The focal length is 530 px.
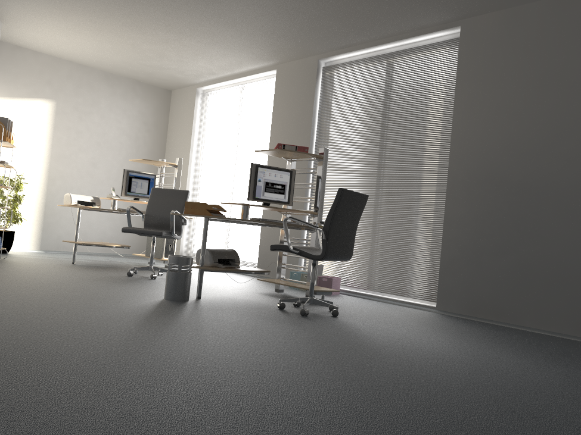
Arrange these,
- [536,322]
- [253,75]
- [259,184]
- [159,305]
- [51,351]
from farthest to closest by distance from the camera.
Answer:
[253,75] > [259,184] > [536,322] > [159,305] > [51,351]

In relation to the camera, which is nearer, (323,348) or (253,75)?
(323,348)

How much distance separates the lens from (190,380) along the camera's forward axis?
2191mm

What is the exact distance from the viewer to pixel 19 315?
10.4ft

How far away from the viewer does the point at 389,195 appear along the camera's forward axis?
19.5 ft

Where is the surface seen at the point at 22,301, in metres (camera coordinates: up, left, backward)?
(-0.58, 1.86, -3.65)

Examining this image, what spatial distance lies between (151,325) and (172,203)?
127 inches

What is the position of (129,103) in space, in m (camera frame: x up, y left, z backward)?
(1.93, 2.71, -8.90)

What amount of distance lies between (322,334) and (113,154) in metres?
6.36

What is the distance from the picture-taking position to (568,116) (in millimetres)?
4572

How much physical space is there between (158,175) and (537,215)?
4.99 m

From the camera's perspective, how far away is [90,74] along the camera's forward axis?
27.6 ft

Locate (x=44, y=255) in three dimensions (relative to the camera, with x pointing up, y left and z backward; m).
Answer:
(-0.54, 3.49, -7.49)

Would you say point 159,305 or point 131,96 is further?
point 131,96

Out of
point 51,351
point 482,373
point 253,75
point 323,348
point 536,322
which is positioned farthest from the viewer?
point 253,75

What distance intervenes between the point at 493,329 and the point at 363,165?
98.0 inches

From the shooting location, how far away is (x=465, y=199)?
519 cm

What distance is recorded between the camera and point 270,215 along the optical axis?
23.7 ft

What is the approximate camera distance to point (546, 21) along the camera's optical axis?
4.78 m

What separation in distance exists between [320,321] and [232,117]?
5.07 m

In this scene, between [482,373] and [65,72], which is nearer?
[482,373]

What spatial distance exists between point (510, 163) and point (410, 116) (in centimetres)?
132

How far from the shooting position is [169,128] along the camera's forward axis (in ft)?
30.8
